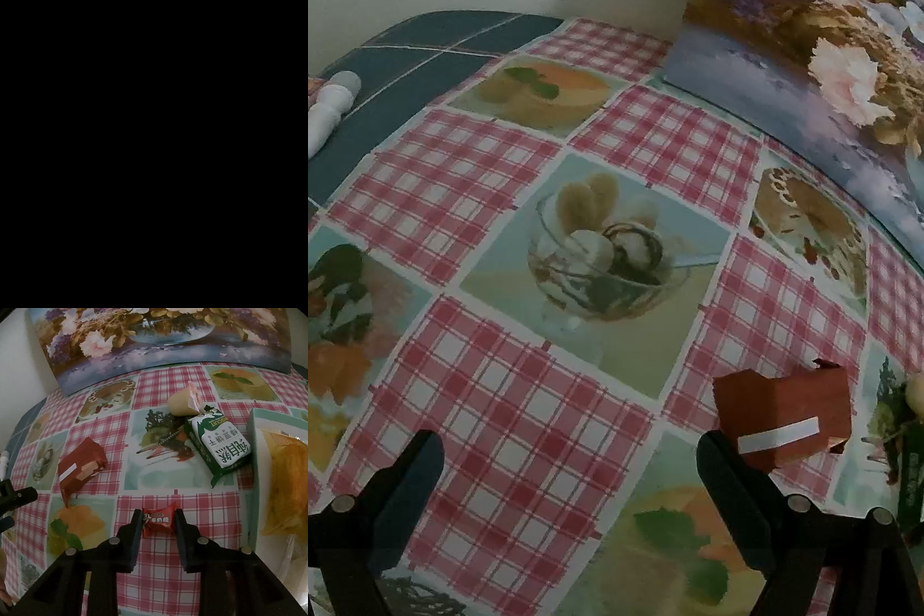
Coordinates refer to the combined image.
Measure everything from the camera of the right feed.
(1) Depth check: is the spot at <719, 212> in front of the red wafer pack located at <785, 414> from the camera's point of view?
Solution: no
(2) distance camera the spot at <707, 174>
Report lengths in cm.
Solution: 22 centimeters
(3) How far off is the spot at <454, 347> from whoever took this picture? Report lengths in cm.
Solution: 15 centimeters
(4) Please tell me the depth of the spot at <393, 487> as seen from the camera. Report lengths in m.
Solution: 0.06 meters
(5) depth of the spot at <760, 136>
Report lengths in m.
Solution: 0.26 meters
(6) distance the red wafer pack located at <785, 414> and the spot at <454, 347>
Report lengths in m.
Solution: 0.16 meters
